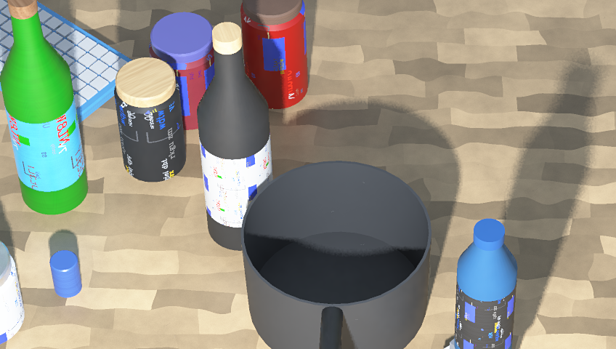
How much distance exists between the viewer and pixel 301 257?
2.37m

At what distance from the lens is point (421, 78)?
2.56 meters

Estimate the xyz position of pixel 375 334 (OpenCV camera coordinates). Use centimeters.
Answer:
(7.0, 16.7, 223.2)

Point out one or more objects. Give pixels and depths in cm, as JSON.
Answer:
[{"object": "bottle", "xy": [42, 117], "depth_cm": 230.9}]

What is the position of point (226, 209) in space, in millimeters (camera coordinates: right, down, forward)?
(-89, 38, 2336)

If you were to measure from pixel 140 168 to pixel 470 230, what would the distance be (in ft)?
1.25

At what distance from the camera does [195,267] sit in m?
2.37

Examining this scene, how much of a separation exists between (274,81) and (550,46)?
34.8cm

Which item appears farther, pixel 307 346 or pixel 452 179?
pixel 452 179

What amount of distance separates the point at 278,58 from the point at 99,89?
0.750 feet

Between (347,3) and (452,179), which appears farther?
(347,3)

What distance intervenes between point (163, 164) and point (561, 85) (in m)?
0.49

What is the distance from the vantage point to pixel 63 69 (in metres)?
2.30

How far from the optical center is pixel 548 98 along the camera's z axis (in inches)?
99.48

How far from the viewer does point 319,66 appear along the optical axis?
2.57 meters

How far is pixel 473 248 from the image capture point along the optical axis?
6.805 feet

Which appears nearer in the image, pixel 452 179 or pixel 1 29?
pixel 452 179

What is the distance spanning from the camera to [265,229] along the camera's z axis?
233.1 cm
